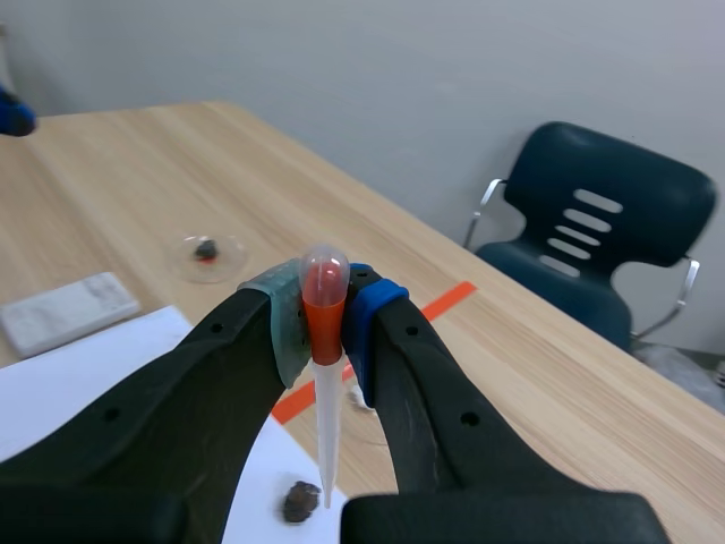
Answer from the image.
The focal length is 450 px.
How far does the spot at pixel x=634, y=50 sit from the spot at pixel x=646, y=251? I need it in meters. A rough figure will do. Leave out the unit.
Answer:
0.47
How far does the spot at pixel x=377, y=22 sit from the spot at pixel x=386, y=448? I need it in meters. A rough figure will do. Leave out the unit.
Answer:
0.97
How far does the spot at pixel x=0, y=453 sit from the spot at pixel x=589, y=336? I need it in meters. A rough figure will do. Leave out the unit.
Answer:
0.60
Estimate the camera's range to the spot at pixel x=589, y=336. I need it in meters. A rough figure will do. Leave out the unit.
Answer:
0.56
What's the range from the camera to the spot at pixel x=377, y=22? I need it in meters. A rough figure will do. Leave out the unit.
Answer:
1.02
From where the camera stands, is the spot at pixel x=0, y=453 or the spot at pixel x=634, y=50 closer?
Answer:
spot at pixel x=0, y=453
